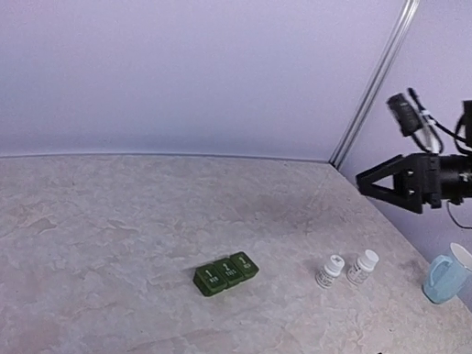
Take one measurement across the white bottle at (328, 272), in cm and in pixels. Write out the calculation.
Physical span ≈ 5.5 cm
Edge pixels: (319, 284), (341, 257)
Apparent span = √((341 - 319)² + (284 - 257)²) = 35 px
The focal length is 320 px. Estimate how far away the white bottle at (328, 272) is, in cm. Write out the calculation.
Depth = focal length · physical span / apparent span = 320 · 5.5 / 35 = 50.3 cm
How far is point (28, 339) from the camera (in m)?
0.28
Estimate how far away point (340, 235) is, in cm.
64.3
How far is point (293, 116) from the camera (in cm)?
79.9
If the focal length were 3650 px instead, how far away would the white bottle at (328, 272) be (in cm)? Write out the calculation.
Depth = focal length · physical span / apparent span = 3650 · 5.5 / 35 = 573.6 cm
